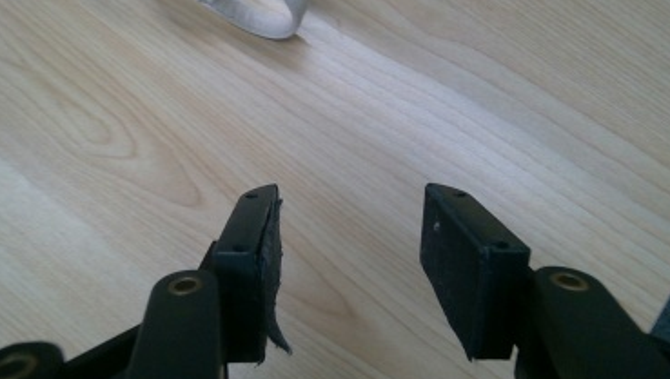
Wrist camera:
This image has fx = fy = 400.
closer to camera: the point at (x=462, y=267) or the table near (x=117, y=133)? Tell me briefly.
The point at (x=462, y=267), I think.
From this vantage point, how far off is the point at (x=360, y=44)? Tell me briefly.
Maybe 180 millimetres.
Tell me the distance from the viewpoint to the point at (x=665, y=77). Tell me briefly.
That's 183 millimetres.
How far away from the viewer does the point at (x=84, y=207) sit? Tell me briefly.
I'd say 165 millimetres.
What is the distance between the table near (x=117, y=133) and the point at (x=46, y=291), measured point to point? Tell me briefly.
Best guess: 73 millimetres.
What's the z-distance of the point at (x=645, y=100) from the camera? Tell me briefly.
Close to 181 millimetres.
The point at (x=46, y=291) is less than 300 millimetres from camera, true?
yes
Checking: how far is the point at (x=442, y=162) from my camera right now? Tell me briefly.
Depth: 174 millimetres.
